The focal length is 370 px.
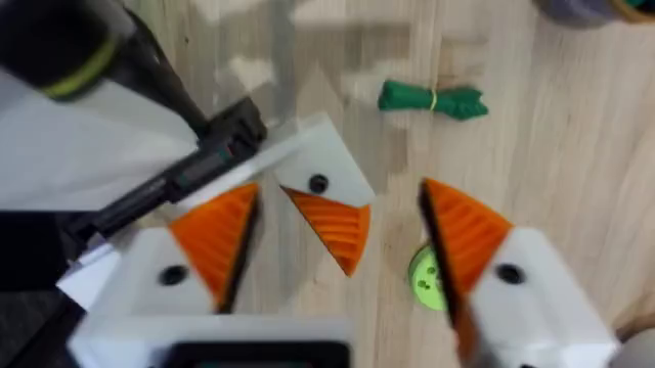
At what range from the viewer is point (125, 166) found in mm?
149

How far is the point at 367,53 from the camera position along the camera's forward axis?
1.159 ft

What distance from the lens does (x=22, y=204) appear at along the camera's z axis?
0.428ft

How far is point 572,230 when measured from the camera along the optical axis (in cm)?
43.9

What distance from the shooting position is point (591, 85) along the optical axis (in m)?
0.383

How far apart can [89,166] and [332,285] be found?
0.338 metres

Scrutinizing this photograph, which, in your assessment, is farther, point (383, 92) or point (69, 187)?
point (383, 92)

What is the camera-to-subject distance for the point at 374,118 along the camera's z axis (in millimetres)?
374

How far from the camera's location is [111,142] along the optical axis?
0.428ft

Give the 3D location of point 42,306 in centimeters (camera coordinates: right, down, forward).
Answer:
(-108.0, 47.7, 139.3)

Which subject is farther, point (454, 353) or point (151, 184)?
point (454, 353)

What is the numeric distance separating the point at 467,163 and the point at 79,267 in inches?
13.72

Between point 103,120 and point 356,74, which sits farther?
point 356,74

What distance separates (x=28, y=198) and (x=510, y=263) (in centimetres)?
16.6

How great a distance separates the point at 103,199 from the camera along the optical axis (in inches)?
6.49

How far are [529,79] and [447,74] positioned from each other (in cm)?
8.5

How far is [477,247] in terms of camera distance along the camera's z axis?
0.449 feet

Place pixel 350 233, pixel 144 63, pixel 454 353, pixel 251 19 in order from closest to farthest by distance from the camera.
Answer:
pixel 144 63, pixel 350 233, pixel 251 19, pixel 454 353

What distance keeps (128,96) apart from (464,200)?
143mm

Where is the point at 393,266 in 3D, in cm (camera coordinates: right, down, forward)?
(7.1, 10.2, 43.4)

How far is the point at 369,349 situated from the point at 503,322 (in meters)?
0.409

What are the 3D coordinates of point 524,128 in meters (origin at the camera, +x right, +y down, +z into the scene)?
(0.201, -0.053, 0.391)

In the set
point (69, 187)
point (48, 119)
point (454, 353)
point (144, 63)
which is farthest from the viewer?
point (454, 353)
